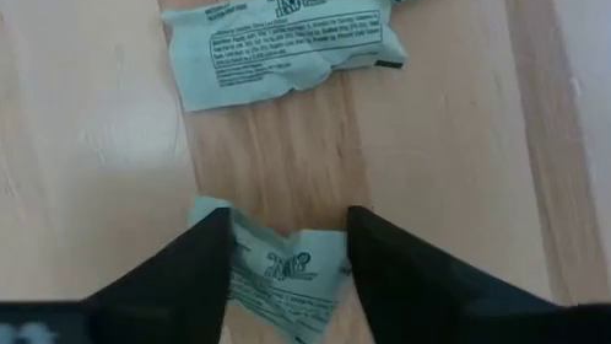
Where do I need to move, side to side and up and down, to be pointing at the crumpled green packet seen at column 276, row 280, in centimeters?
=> 0.5 left and 1.1 down
